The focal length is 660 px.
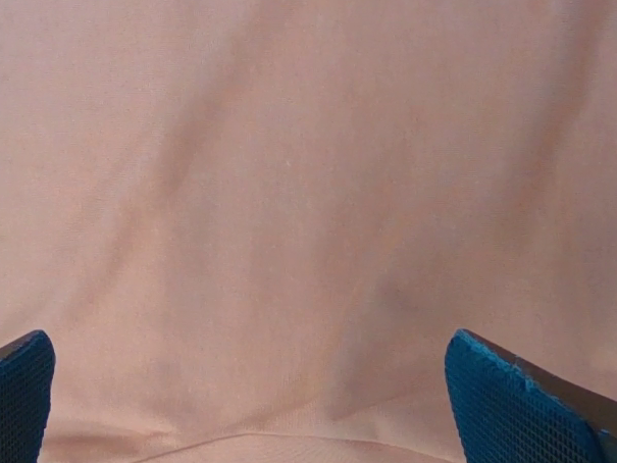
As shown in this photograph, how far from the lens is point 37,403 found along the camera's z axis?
13.3 centimetres

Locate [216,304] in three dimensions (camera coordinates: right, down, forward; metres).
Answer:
(-0.035, 0.028, 0.247)

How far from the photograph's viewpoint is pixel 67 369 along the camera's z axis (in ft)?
0.888

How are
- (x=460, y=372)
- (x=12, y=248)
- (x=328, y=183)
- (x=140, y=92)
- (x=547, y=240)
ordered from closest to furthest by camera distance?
(x=460, y=372) < (x=547, y=240) < (x=328, y=183) < (x=140, y=92) < (x=12, y=248)

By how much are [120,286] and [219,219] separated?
5.2 centimetres

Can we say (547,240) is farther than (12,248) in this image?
No

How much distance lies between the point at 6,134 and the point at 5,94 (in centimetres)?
1.7

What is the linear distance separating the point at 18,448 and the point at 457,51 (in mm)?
171

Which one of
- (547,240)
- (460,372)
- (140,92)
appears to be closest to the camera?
(460,372)

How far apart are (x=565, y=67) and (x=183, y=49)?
0.431 feet

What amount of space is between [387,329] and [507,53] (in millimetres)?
96

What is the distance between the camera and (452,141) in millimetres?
217

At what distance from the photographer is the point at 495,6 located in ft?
0.694

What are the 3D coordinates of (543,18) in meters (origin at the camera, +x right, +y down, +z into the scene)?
(0.070, -0.064, 0.207)

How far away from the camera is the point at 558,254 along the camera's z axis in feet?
0.684

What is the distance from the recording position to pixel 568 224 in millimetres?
207

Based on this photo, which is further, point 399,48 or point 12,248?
point 12,248

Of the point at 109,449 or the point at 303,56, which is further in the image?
the point at 109,449

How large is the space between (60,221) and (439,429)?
0.170 metres

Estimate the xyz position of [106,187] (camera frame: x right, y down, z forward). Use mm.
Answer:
(-81, -18, 260)

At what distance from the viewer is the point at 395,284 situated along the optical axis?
22.5cm

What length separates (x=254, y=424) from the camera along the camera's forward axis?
24.4 cm

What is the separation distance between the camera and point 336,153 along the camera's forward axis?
0.230 metres
